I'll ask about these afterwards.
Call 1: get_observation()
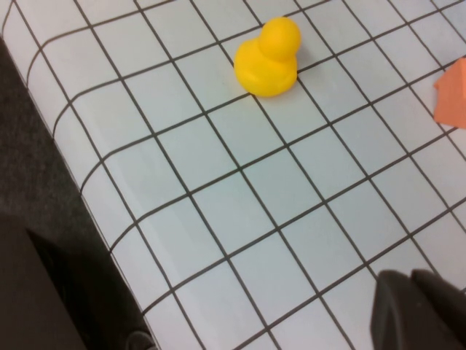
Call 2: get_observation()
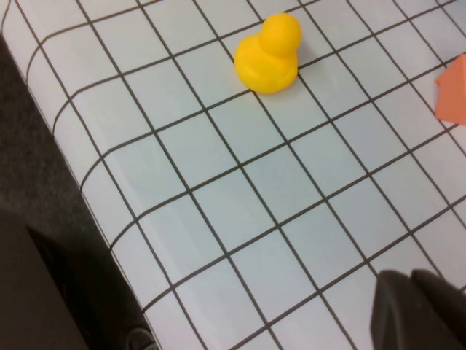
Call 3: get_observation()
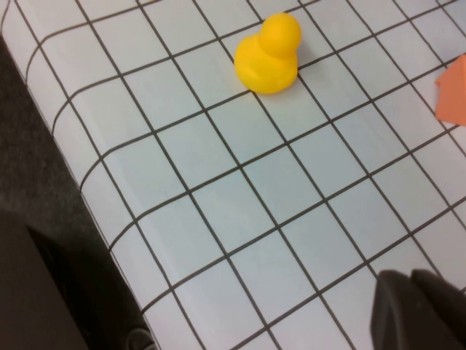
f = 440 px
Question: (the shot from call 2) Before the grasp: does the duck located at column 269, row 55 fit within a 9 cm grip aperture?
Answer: yep

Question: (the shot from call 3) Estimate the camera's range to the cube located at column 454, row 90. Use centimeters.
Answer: about 30.8 cm

